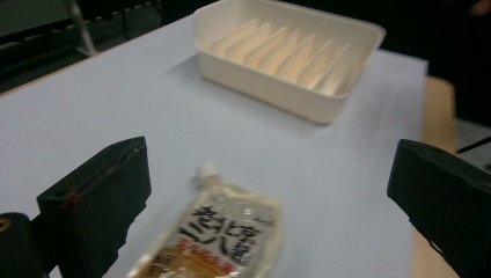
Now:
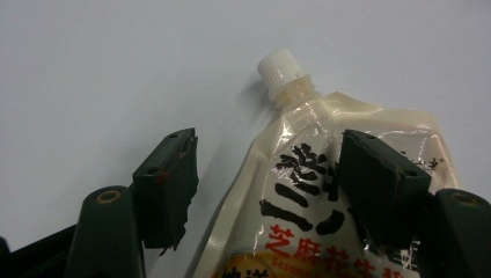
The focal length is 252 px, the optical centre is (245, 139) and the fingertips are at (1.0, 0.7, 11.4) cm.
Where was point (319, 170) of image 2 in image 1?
[213, 218]
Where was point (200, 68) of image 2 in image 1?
[171, 166]
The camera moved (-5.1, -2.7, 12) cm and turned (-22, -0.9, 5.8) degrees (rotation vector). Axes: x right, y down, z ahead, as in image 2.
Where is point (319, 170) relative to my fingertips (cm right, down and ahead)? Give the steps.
Match in image 1: (213, 218)
Lens distortion: small
With the camera's turn undone = (213, 218) rotated by (22, 0.9, -5.8) degrees = (221, 121)
Shift in x = 221 − 319 = -98 px
Pixels from centre = 221 − 245 = -24 px
Depth = (focal length × move right − pixels from centre × move ahead) / shift = (252 × (-5.1) − (-24) × 12) / (-98) = (-1285.2 − (-288)) / (-98) = -997.2 / (-98) = 10.2 cm
Right of the camera = (x − centre x) × depth / focal length = (319 − 245) × 10.2 / 252 = 3.0 cm
Down from the camera = (y − centre y) × depth / focal length = (170 − 139) × 10.2 / 252 = 1.3 cm
From the fingertips = (right, down, depth) − fingertips = (3.0, 1.3, 10.2) − (1.0, 0.7, 11.4) = (2.0, 0.6, -1.2) cm
Would the fingertips close on that exact spot? maybe
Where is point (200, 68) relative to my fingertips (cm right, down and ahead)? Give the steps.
Match in image 1: (171, 166)
Lens distortion: small
With the camera's turn undone = (171, 166) rotated by (22, 0.9, -5.8) degrees = (171, 75)
Shift in x = 171 − 200 = -29 px
Pixels from centre = 171 − 245 = -74 px
Depth = (focal length × move right − pixels from centre × move ahead) / shift = (252 × (-5.1) − (-74) × 12) / (-29) = (-1285.2 − (-888)) / (-29) = -397.2 / (-29) = 13.7 cm
Right of the camera = (x − centre x) × depth / focal length = (200 − 245) × 13.7 / 252 = -2.4 cm
Down from the camera = (y − centre y) × depth / focal length = (68 − 139) × 13.7 / 252 = -3.9 cm
From the fingertips = (right, down, depth) − fingertips = (-2.4, -3.9, 13.7) − (1.0, 0.7, 11.4) = (-3.4, -4.6, 2.3) cm
Would the fingertips close on that exact spot? no
